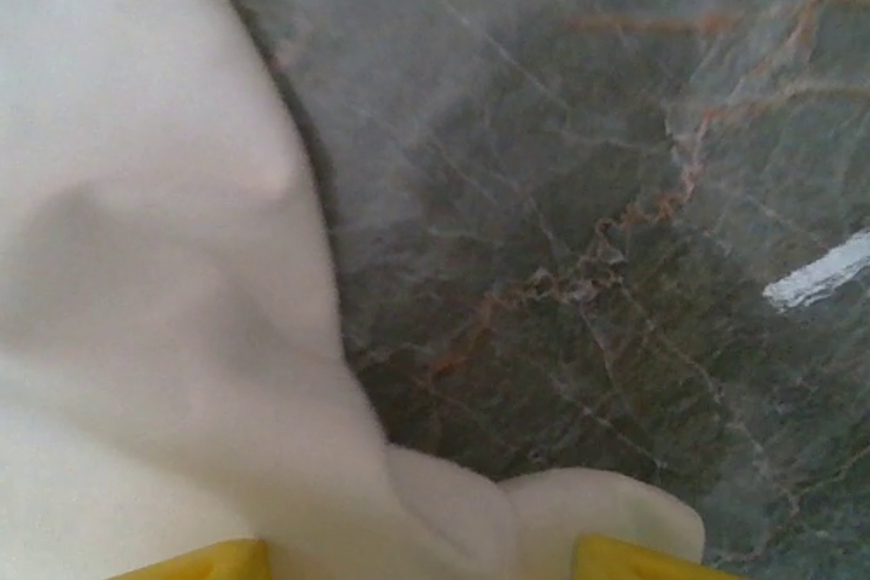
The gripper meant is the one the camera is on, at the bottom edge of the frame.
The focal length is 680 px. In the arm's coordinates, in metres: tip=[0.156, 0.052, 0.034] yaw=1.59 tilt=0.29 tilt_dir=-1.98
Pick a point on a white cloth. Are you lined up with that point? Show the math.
White cloth: at (108, 388)
Spot straight below the gripper: (421, 563)
Offset right in the picture: about -0.050 m
Offset up in the picture: about 0.020 m
Picture right, in the arm's axes = (cos(yaw), sin(yaw)) = (cos(1.59), sin(1.59)) = (-0.019, 1.000)
Picture up, in the arm's axes = (-sin(yaw), cos(yaw)) = (-1.000, -0.019)
Move = offset right * picture right + offset up * picture up = -0.050 * (-0.019, 1.000) + 0.020 * (-1.000, -0.019) = (-0.019, -0.050) m
Target = tip + move = (0.156, 0.052) + (-0.019, -0.050) = (0.137, 0.002) m
Length of the move = sqrt((-0.019)^2 + (-0.050)^2) = 0.053 m
Lined up (within 0.02 m)? 0.053 >= 0.02, so no
